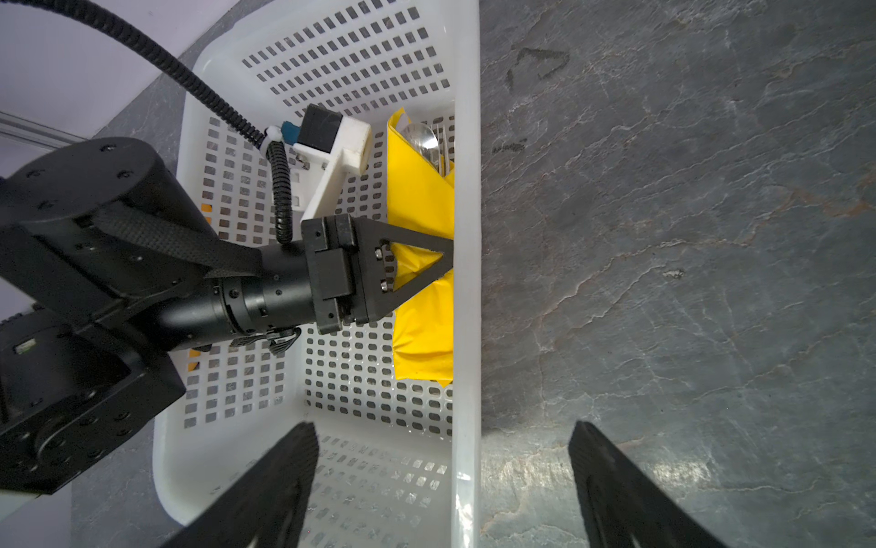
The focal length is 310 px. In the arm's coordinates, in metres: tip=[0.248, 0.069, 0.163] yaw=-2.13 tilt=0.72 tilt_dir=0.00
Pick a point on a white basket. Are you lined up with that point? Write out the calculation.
White basket: pixel (366, 58)
Spot straight below the gripper: (525, 359)
Error right in the picture ~ -0.104 m
Error up in the picture ~ 0.221 m
Picture right, in the arm's axes = (cos(yaw), sin(yaw)) = (cos(-2.13), sin(-2.13)) = (-0.531, -0.848)
Picture up, in the arm's axes = (-sin(yaw), cos(yaw)) = (0.848, -0.531)
Move = error right * picture right + error up * picture up = -0.104 * (-0.531, -0.848) + 0.221 * (0.848, -0.531) = (0.243, -0.029) m
New position = tip + move = (0.248, 0.069) + (0.243, -0.029) = (0.491, 0.040) m
Length of the move = sqrt(0.243**2 + (-0.029)**2) = 0.245 m
Lined up (within 0.02 m)? 0.245 >= 0.02, so no
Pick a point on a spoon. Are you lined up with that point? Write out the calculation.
Spoon: pixel (415, 132)
Spot straight below the gripper: (525, 359)
Error right in the picture ~ -0.087 m
Error up in the picture ~ 0.183 m
Picture right, in the arm's axes = (cos(yaw), sin(yaw)) = (cos(-2.13), sin(-2.13)) = (-0.531, -0.848)
Picture up, in the arm's axes = (-sin(yaw), cos(yaw)) = (0.848, -0.531)
Move = error right * picture right + error up * picture up = -0.087 * (-0.531, -0.848) + 0.183 * (0.848, -0.531) = (0.201, -0.023) m
New position = tip + move = (0.248, 0.069) + (0.201, -0.023) = (0.449, 0.046) m
Length of the move = sqrt(0.201**2 + (-0.023)**2) = 0.202 m
Lined up (within 0.02 m)? 0.202 >= 0.02, so no
